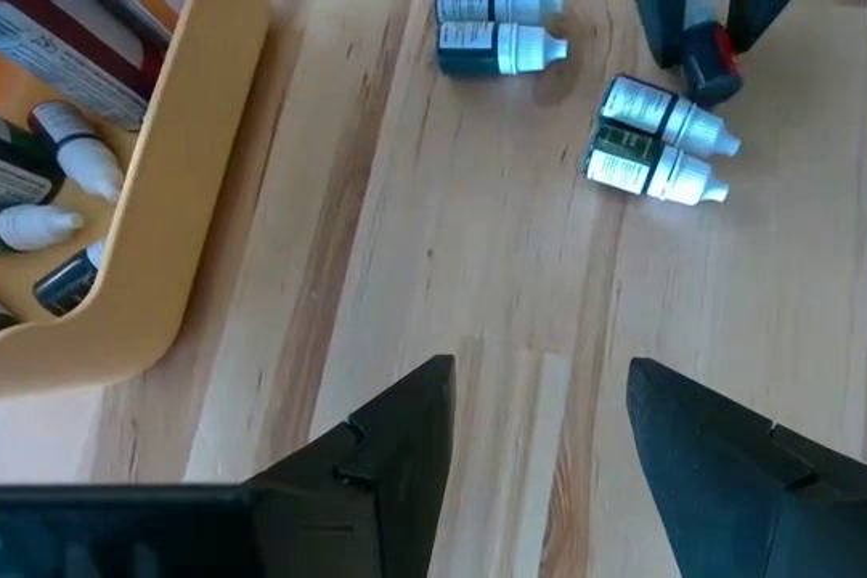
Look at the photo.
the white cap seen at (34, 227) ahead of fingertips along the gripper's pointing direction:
3.8 inches
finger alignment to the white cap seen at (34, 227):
Left: 7.5 inches, up: 0.5 inches
